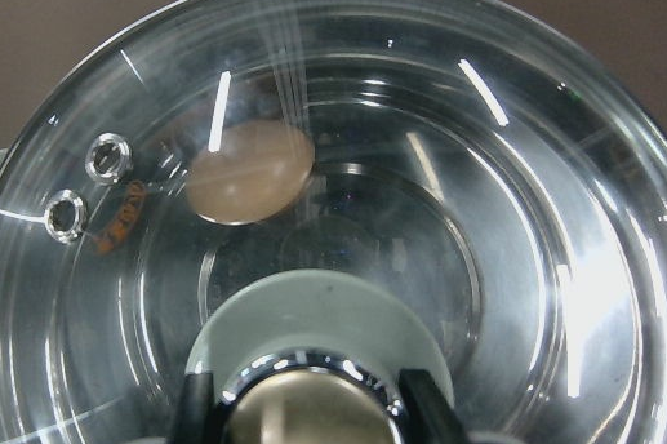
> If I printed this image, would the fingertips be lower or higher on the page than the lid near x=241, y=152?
lower
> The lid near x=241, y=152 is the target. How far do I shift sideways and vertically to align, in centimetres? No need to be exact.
2 cm to the left; 6 cm up
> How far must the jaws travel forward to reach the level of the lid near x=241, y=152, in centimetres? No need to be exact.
10 cm
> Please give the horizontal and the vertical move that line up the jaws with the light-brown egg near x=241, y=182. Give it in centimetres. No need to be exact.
2 cm to the left; 5 cm up
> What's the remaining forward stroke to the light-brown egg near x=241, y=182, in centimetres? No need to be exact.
11 cm
